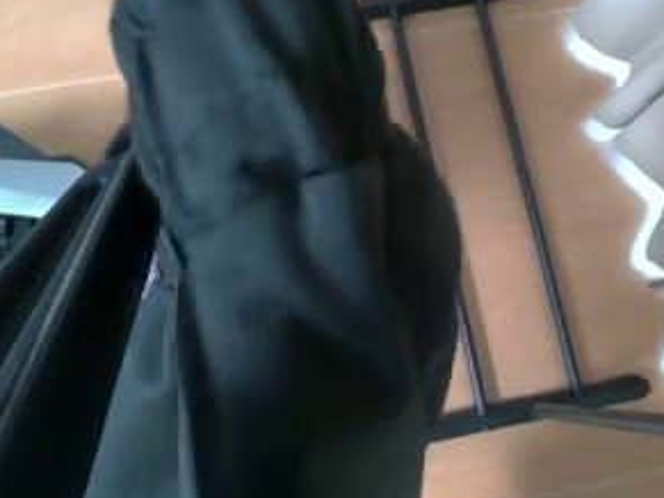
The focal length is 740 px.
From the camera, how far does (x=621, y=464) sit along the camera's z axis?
122.7 centimetres

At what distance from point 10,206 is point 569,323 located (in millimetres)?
892

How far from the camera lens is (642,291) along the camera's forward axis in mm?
1256

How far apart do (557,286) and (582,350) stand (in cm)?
11.5

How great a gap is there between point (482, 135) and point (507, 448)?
53.5cm

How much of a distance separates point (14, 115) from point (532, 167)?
0.918 m

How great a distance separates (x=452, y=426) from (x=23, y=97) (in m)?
0.935

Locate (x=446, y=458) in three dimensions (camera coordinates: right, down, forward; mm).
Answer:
(190, 342, 1220)

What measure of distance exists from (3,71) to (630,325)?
118.9 centimetres

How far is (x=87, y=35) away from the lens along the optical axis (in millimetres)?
1332

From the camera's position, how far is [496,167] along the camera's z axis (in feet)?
4.183

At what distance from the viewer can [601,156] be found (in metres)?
1.284

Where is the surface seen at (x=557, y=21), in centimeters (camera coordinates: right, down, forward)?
(41.8, -41.9, 131.2)

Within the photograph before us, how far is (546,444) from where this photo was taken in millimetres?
1230

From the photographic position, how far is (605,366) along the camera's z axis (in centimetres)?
123.8

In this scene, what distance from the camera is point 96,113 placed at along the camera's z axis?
1314 millimetres

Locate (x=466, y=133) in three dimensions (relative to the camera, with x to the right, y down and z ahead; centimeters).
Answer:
(24.0, -20.4, 128.1)

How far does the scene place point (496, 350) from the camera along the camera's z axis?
124.0cm
